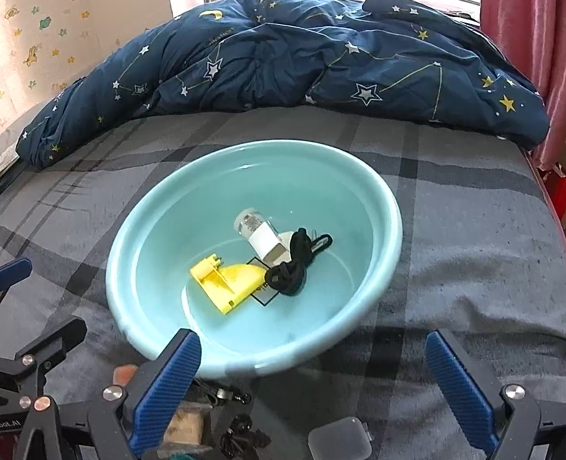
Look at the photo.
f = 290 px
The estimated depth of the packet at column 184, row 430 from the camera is 194 mm.
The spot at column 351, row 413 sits 198 mm from the camera.
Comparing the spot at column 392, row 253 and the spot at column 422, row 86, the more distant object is the spot at column 422, row 86.
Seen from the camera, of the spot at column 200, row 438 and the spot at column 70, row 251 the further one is the spot at column 70, row 251.
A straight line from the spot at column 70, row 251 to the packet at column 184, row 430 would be 385 mm long.
